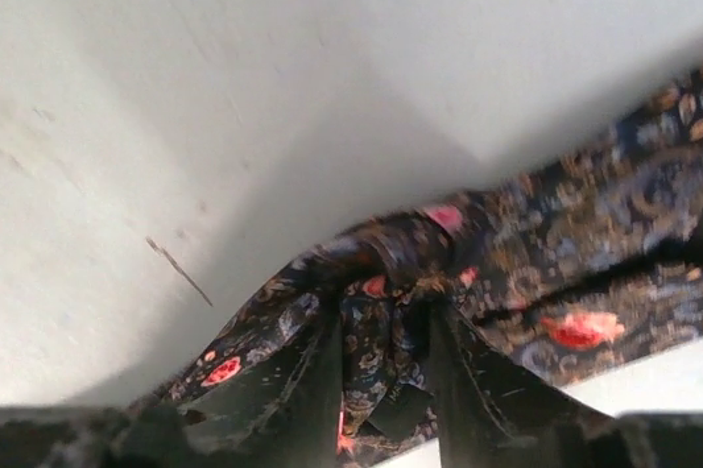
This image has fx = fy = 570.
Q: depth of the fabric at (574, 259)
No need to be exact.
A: 13cm
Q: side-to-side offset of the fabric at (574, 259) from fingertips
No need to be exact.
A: 4cm to the right
